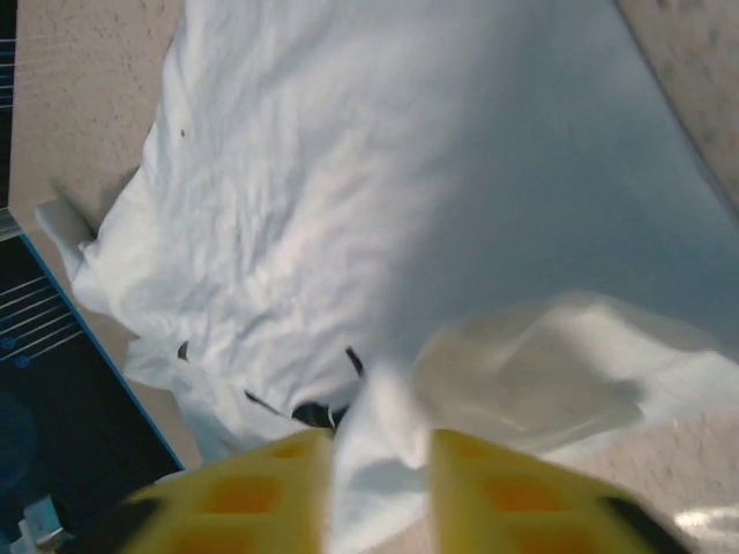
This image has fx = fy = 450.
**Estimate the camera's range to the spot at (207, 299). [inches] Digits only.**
14.9

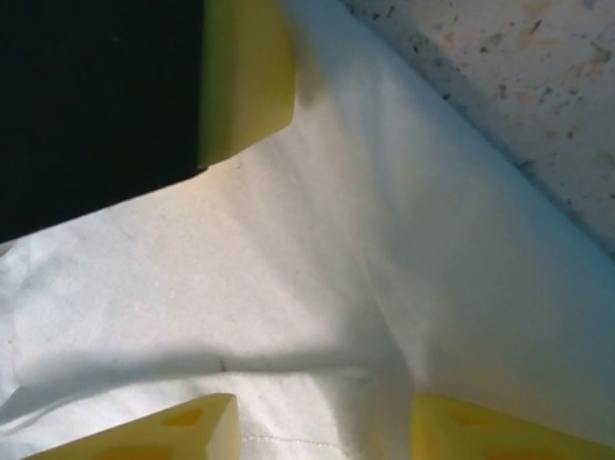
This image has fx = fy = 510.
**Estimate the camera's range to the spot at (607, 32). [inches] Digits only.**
3.0

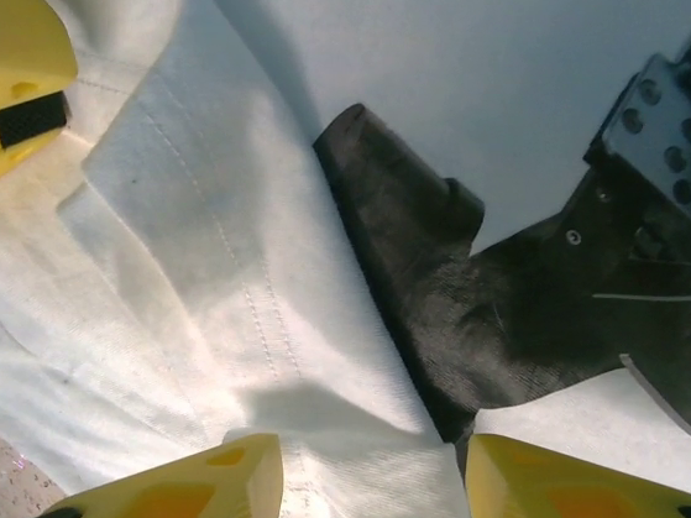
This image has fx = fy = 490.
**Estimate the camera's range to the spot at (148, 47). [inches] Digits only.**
4.4

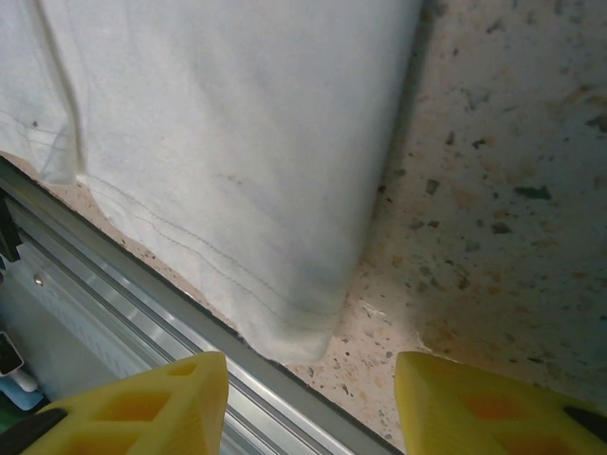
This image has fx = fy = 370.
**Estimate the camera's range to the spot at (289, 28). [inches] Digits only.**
3.1

